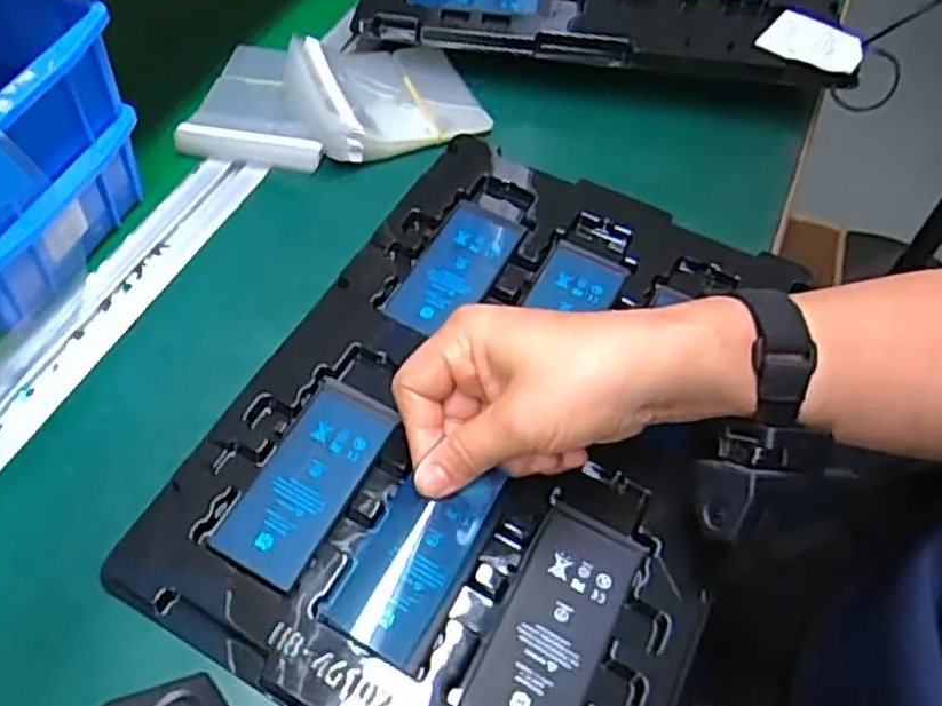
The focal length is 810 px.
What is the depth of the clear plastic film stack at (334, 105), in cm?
53.0
